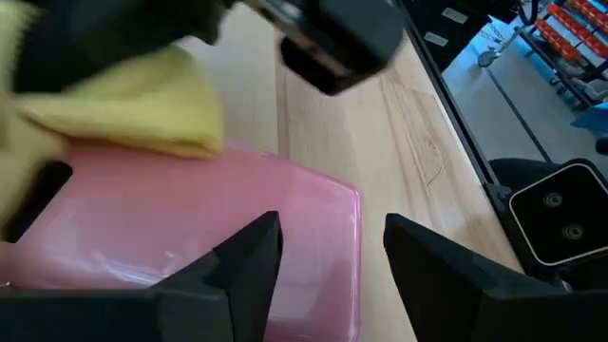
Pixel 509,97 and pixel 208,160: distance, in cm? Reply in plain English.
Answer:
Going straight from pixel 509,97 to pixel 208,160 covers 249.4 centimeters.
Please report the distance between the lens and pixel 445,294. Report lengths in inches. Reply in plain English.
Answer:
Pixel 445,294 has a depth from the camera of 2.7 inches.
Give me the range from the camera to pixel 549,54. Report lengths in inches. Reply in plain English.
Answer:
Pixel 549,54 sits 106.6 inches from the camera.
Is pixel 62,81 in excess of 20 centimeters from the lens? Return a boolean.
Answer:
false
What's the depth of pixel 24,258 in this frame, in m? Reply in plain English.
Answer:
The estimated depth of pixel 24,258 from the camera is 0.093 meters.
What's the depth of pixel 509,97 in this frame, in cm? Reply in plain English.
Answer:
Seen from the camera, pixel 509,97 lies at a depth of 210.1 centimeters.
